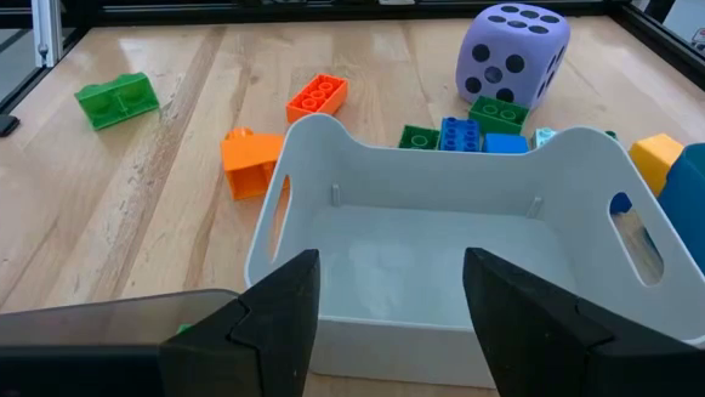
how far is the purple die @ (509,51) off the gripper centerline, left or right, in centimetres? right 12.5 centimetres
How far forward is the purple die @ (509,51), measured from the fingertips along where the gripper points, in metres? about 0.267 metres
